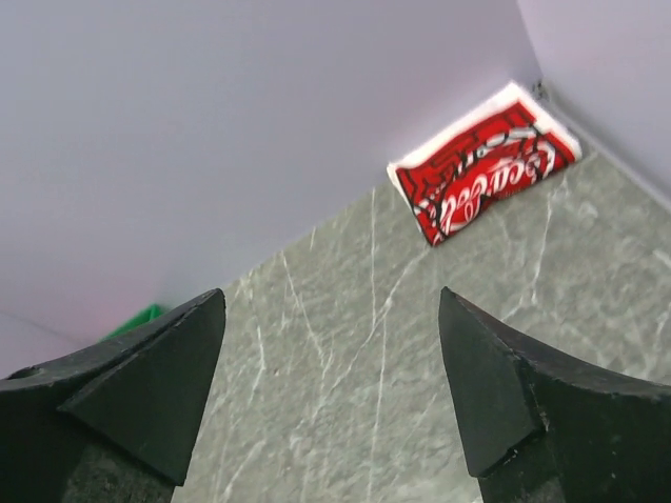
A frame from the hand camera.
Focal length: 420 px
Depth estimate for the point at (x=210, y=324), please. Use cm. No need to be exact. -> 13 cm.
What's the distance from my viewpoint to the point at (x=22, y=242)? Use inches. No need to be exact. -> 32 in.
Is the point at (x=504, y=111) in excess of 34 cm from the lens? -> Yes.
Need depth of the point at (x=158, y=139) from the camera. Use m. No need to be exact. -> 0.70 m.
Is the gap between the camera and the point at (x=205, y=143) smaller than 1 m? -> Yes.
